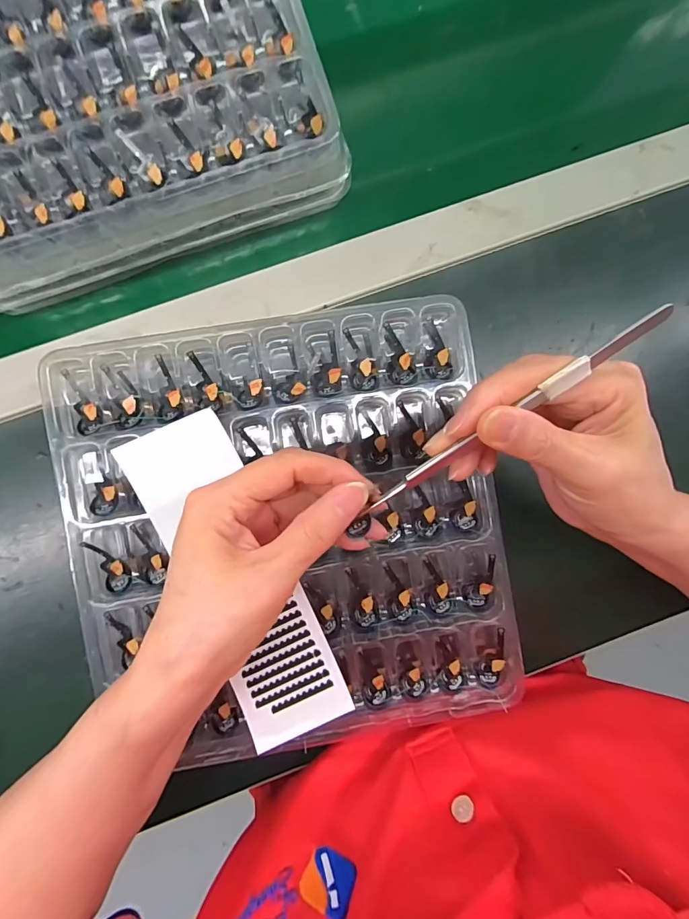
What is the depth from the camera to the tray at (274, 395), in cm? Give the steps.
Edges: (69, 568), (497, 501)
True size parallel to the image plane ~ 26.5 cm
Size in the image = sqrt((497 - 69)**2 + (568 - 501)**2) = 433 px
Focal length ~ 430 px
Distance = focal length * true size / size in the image = 430 * 26.5 / 433 = 26.3 cm
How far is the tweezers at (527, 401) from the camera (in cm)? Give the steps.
Edges: (366, 512), (673, 306)
True size parallel to the image plane ~ 16.2 cm
Size in the image = sqrt((673 - 366)**2 + (512 - 306)**2) = 370 px
Distance = focal length * true size / size in the image = 430 * 16.2 / 370 = 18.8 cm
